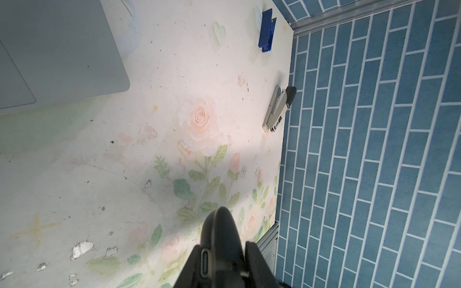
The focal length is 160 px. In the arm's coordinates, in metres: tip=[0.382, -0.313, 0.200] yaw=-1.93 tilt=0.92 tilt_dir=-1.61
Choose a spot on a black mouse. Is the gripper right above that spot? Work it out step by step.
Black mouse: at (219, 224)
Going straight down, the gripper lands at: (114, 177)
Error right in the image: about -0.006 m (measured parallel to the ground, though from here the point appears right of the landing spot)
Error up in the image: about 0.017 m (measured parallel to the ground, though from here the point appears below the landing spot)
Image right, in the arm's axes = (cos(yaw), sin(yaw)) = (cos(-1.93), sin(-1.93)) = (-0.352, -0.936)
Image up, in the arm's axes = (-sin(yaw), cos(yaw)) = (0.936, -0.352)
Move = error right * image right + error up * image up = -0.006 * (-0.352, -0.936) + 0.017 * (0.936, -0.352) = (0.018, 0.000) m
Goal = tip + move = (0.382, -0.313) + (0.018, 0.000) = (0.400, -0.313) m
Distance to move = sqrt(0.018^2 + 0.000^2) = 0.018 m
Lined up (within 0.02 m)? 0.018 < 0.02, so yes
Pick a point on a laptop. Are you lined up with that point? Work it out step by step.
Laptop: at (62, 50)
Going straight down, the gripper lands at: (114, 177)
Error right in the image: about -0.027 m
Error up in the image: about 0.130 m
Image right, in the arm's axes = (cos(yaw), sin(yaw)) = (cos(-1.93), sin(-1.93)) = (-0.352, -0.936)
Image up, in the arm's axes = (-sin(yaw), cos(yaw)) = (0.936, -0.352)
Move = error right * image right + error up * image up = -0.027 * (-0.352, -0.936) + 0.130 * (0.936, -0.352) = (0.131, -0.020) m
Goal = tip + move = (0.382, -0.313) + (0.131, -0.020) = (0.513, -0.333) m
Distance to move = sqrt(0.131^2 + (-0.020)^2) = 0.133 m
Lined up (within 0.02 m)? 0.133 >= 0.02, so no
